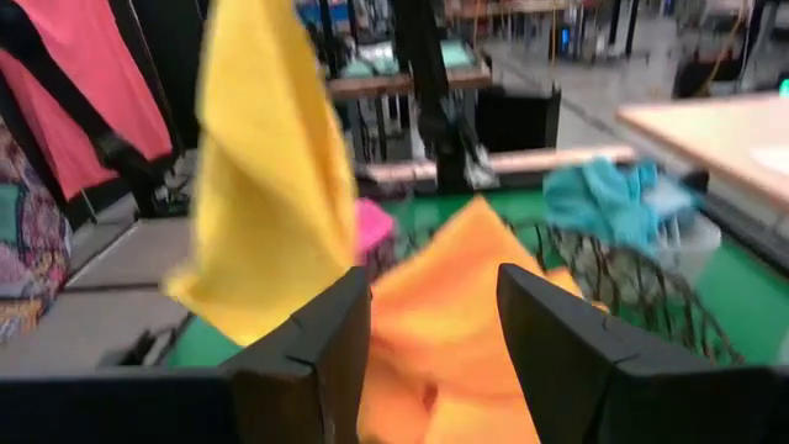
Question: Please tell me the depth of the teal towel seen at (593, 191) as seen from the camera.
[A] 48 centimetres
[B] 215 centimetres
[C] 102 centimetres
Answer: [A]

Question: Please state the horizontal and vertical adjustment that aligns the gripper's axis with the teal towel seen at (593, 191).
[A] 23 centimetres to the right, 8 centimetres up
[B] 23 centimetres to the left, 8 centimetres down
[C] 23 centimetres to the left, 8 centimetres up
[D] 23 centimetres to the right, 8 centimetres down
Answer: [D]

